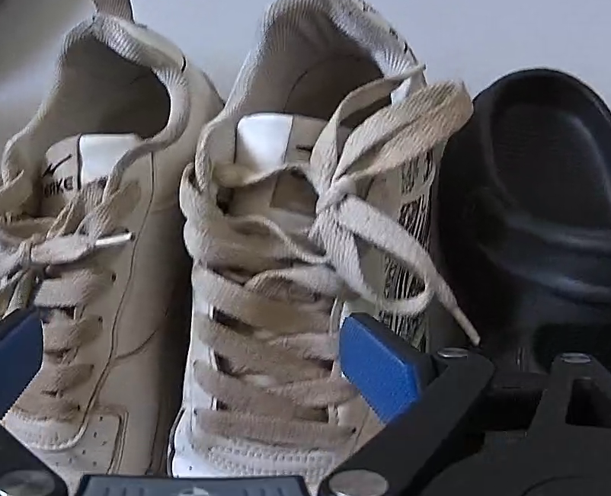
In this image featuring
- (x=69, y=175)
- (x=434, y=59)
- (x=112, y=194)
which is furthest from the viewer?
(x=434, y=59)

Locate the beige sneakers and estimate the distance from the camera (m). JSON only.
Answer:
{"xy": [203, 219], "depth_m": 0.192}

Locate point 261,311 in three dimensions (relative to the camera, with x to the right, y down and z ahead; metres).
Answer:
(-0.015, 0.022, 0.193)

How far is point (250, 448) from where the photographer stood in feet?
0.635

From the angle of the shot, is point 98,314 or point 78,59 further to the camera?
point 78,59

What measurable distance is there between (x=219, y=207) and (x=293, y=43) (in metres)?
0.091

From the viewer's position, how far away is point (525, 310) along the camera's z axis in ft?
0.637

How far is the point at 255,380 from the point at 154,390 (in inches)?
2.27

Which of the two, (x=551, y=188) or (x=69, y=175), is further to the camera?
(x=551, y=188)

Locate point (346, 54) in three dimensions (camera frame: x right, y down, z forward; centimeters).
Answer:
(2.1, -8.9, 25.3)

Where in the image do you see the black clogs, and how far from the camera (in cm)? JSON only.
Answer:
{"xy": [606, 204], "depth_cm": 24.1}

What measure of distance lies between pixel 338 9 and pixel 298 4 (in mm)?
18

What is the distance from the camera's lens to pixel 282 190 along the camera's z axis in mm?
207

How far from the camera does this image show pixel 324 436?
0.194m

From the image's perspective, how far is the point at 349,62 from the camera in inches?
10.07

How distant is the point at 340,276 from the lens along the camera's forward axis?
0.191 m

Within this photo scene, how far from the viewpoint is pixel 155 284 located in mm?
222

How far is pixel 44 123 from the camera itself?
250mm

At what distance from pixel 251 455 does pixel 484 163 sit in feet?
0.496
